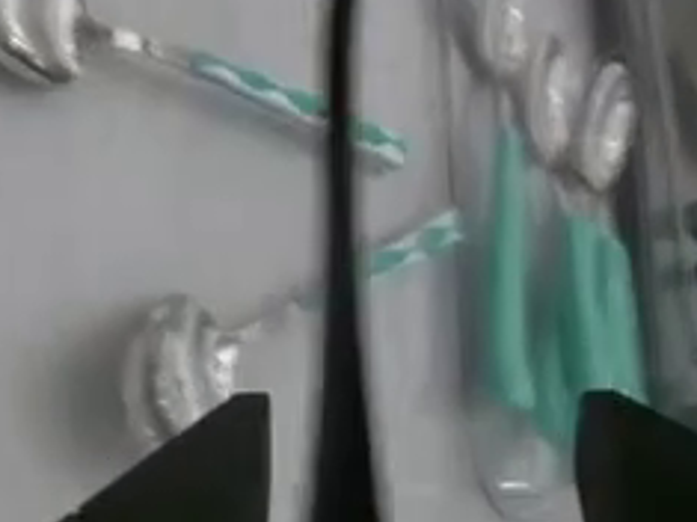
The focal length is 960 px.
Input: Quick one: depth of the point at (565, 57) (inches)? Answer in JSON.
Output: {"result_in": 16.2}
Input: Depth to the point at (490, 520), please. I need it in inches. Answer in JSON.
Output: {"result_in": 13.0}
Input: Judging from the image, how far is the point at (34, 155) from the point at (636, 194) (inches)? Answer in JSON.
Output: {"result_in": 13.8}
